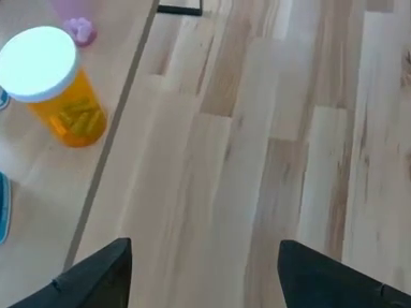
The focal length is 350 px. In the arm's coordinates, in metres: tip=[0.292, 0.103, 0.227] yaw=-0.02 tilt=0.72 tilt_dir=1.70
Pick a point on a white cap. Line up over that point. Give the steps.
White cap: pixel (57, 84)
Where the gripper would land: (226, 305)
Error right in the image ≈ -0.077 m
Error up in the image ≈ 0.097 m
Image right, in the arm's axes = (cos(yaw), sin(yaw)) = (cos(-0.02), sin(-0.02)) = (1.000, -0.020)
Image up, in the arm's axes = (-sin(yaw), cos(yaw)) = (0.020, 1.000)
Move = error right × image right + error up × image up = -0.077 × (1.000, -0.020) + 0.097 × (0.020, 1.000) = (-0.075, 0.099) m
Target = tip + move = (0.292, 0.103) + (-0.075, 0.099) = (0.217, 0.202) m
Length of the move = √((-0.075)² + 0.099²) = 0.124 m
Lined up already (within 0.02 m)? 0.124 ≥ 0.02, so no
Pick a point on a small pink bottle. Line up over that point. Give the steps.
Small pink bottle: pixel (78, 25)
Where the gripper would land: (226, 305)
Error right in the image ≈ -0.098 m
Error up in the image ≈ 0.195 m
Image right, in the arm's axes = (cos(yaw), sin(yaw)) = (cos(-0.02), sin(-0.02)) = (1.000, -0.020)
Image up, in the arm's axes = (-sin(yaw), cos(yaw)) = (0.020, 1.000)
Move = error right × image right + error up × image up = -0.098 × (1.000, -0.020) + 0.195 × (0.020, 1.000) = (-0.094, 0.197) m
Target = tip + move = (0.292, 0.103) + (-0.094, 0.197) = (0.198, 0.300) m
Length of the move = √((-0.094)² + 0.197²) = 0.218 m
Lined up already (within 0.02 m)? 0.218 ≥ 0.02, so no
